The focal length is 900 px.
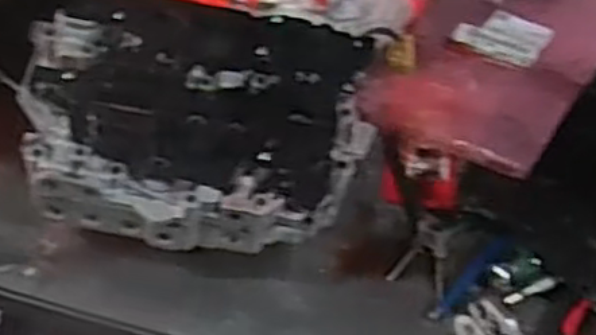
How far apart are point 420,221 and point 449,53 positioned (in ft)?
0.620

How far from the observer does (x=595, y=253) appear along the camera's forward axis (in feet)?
2.491

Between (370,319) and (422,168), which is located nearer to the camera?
(370,319)

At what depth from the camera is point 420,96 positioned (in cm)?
84.3

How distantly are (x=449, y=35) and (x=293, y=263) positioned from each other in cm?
31.1

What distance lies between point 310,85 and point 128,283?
207 millimetres

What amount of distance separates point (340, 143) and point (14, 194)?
0.892ft

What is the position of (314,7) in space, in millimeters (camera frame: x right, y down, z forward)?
(16, -160, 903)

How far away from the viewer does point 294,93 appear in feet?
2.290

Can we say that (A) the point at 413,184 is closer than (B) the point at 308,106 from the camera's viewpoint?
No

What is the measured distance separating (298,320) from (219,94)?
18.5 centimetres

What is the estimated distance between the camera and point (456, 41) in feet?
2.956

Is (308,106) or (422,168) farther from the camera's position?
(422,168)

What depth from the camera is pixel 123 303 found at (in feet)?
2.184

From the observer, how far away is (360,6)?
878 millimetres

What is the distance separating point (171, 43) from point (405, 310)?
11.02 inches

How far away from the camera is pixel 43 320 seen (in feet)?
3.016

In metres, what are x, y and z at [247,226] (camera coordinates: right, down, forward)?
(-0.037, 0.043, 0.651)

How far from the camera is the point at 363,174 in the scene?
79.7cm

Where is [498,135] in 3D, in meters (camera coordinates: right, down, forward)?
(0.175, -0.029, 0.811)

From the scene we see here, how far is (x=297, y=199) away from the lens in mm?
643
